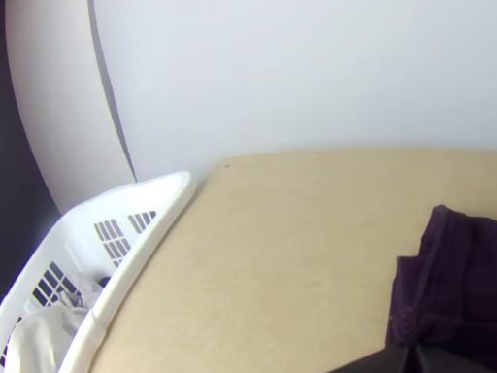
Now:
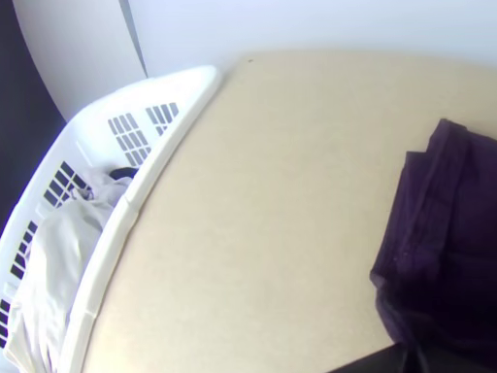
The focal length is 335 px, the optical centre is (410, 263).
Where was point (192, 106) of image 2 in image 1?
[166, 212]
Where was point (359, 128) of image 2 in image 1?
[343, 228]
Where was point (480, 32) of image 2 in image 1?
[464, 112]
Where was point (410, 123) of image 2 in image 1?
[399, 217]
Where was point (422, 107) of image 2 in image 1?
[412, 198]
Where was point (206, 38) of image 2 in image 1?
[191, 141]
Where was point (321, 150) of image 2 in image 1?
[302, 255]
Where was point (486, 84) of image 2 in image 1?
[478, 165]
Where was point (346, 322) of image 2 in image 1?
out of view
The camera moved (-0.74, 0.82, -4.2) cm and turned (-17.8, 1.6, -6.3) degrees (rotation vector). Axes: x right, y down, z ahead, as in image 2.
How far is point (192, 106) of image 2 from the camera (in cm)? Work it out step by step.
Match in image 1: (166, 212)
Lens distortion: too large to triangulate
Estimated depth: about 28.0 cm
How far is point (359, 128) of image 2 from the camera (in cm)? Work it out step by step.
Match in image 1: (343, 228)
Lens distortion: too large to triangulate
Estimated depth: about 28.7 cm
